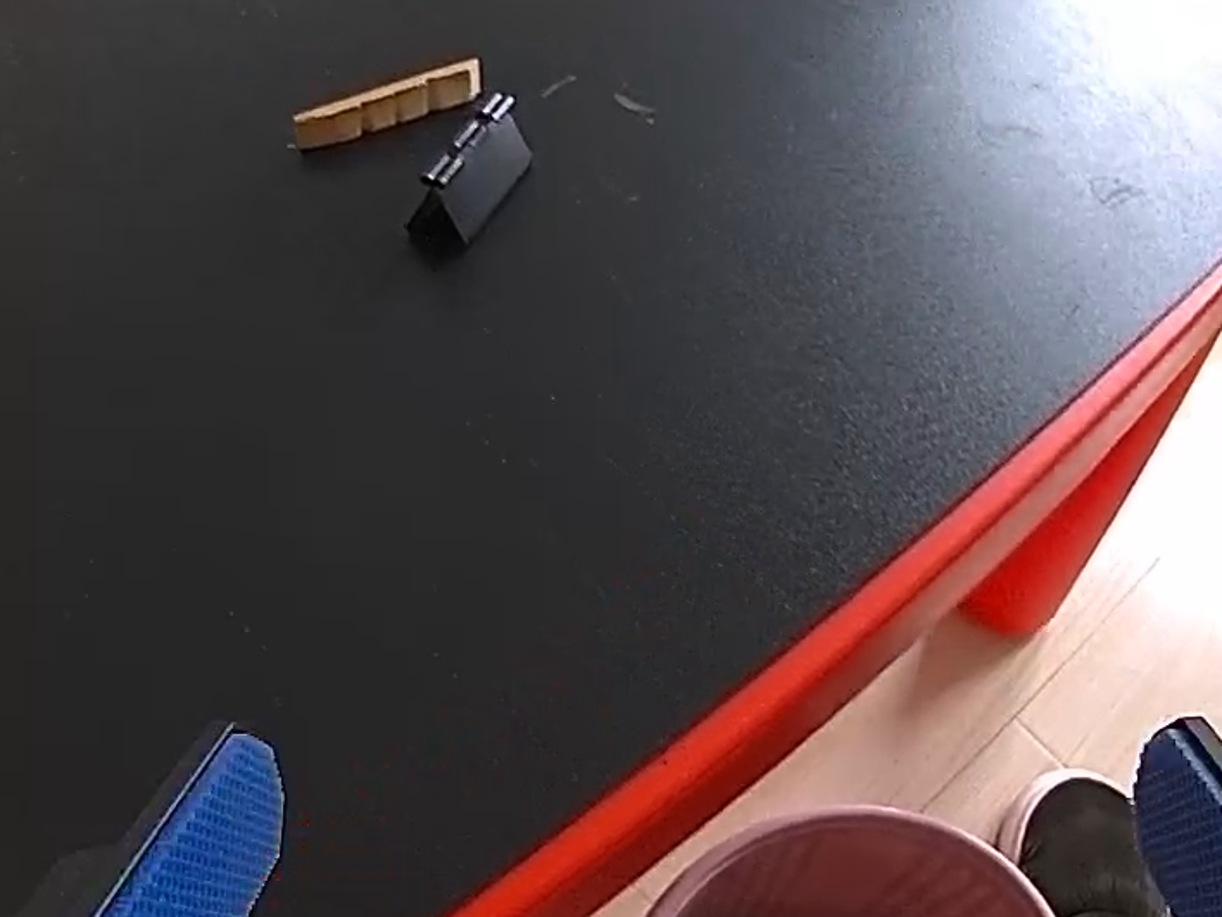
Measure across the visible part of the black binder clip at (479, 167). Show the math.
True size ≈ 4.4 cm
Opposite edges: (418, 250), (516, 120)
Size in the image = √((516 − 418)² + (250 − 120)²) = 163 px
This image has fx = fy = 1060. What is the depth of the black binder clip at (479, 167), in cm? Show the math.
Distance = focal length × true size ÷ size in the image = 1060 × 4.4 ÷ 163 = 28.6 cm
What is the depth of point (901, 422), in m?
0.26
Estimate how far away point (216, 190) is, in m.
0.28
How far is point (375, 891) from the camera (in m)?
0.18
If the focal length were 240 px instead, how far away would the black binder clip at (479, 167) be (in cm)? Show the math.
Distance = focal length × true size ÷ size in the image = 240 × 4.4 ÷ 163 = 6.5 cm
